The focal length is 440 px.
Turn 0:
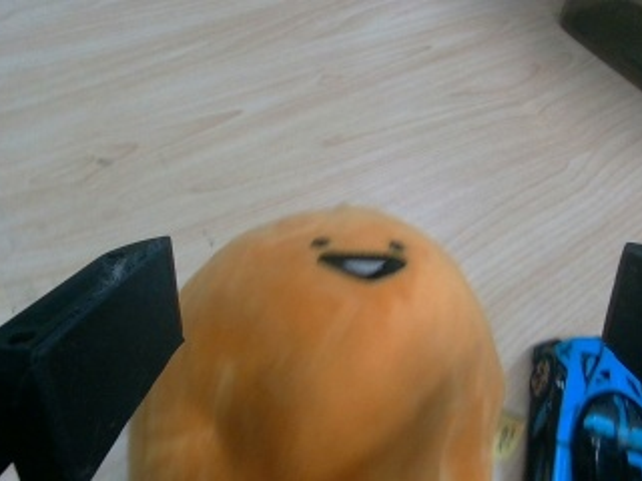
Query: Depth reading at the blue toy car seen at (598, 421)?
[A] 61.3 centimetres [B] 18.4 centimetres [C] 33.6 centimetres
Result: [B] 18.4 centimetres
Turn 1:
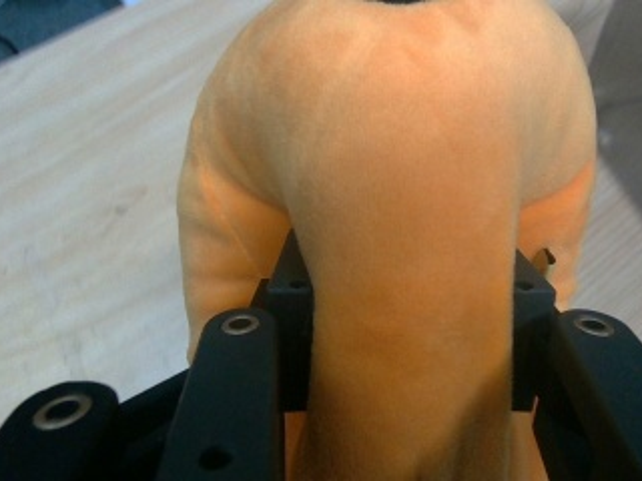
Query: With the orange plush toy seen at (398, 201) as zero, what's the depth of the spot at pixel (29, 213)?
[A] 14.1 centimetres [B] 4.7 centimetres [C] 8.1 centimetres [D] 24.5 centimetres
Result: [D] 24.5 centimetres
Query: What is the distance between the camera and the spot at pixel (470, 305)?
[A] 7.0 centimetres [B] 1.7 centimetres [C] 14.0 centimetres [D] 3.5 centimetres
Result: [A] 7.0 centimetres
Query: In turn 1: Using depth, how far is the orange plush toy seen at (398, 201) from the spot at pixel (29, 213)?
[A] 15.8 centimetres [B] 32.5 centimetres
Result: [B] 32.5 centimetres
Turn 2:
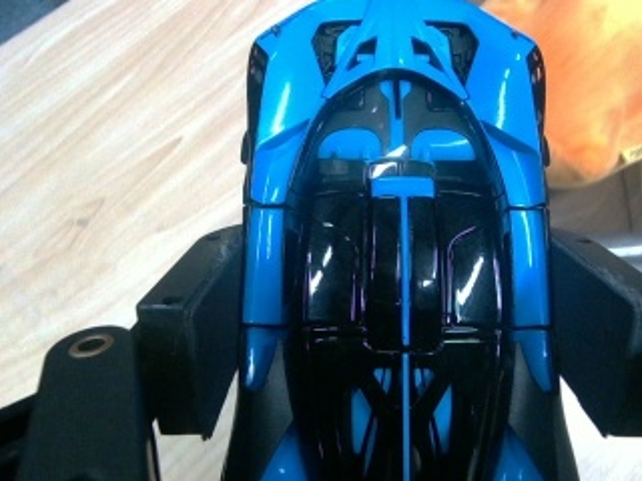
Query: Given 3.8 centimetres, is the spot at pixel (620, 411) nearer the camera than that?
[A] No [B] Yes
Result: [A] No
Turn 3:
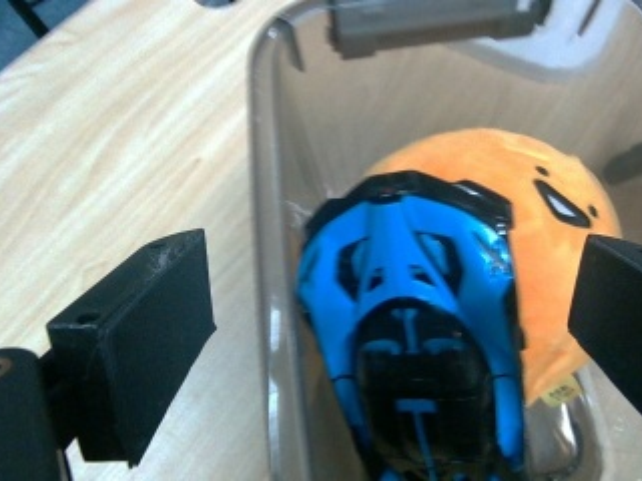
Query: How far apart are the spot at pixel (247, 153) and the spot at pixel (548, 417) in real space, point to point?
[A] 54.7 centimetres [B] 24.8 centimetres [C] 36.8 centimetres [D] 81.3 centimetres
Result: [B] 24.8 centimetres
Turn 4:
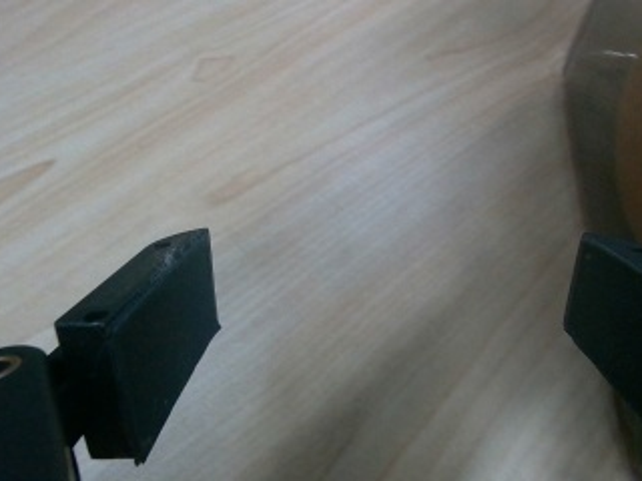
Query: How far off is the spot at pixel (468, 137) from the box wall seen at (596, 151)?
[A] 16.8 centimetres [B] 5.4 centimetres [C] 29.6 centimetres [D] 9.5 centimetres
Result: [B] 5.4 centimetres
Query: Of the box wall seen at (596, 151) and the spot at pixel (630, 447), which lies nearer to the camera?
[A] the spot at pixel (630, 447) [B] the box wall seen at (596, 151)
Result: [A] the spot at pixel (630, 447)
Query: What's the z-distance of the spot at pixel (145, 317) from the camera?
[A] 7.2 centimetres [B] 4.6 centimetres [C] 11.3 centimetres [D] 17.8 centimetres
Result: [A] 7.2 centimetres
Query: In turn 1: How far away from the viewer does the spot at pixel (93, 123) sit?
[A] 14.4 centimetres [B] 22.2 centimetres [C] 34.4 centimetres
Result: [C] 34.4 centimetres
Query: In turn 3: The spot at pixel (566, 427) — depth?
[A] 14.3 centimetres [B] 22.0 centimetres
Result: [B] 22.0 centimetres
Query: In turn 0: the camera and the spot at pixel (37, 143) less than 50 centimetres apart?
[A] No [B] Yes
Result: [B] Yes
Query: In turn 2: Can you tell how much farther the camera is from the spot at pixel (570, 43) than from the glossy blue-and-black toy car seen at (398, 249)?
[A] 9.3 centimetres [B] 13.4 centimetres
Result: [B] 13.4 centimetres
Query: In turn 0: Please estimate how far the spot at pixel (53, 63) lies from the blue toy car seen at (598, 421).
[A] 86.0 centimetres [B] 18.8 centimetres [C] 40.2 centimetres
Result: [C] 40.2 centimetres
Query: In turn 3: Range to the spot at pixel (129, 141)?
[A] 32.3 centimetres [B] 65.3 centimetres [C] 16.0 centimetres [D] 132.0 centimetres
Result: [A] 32.3 centimetres
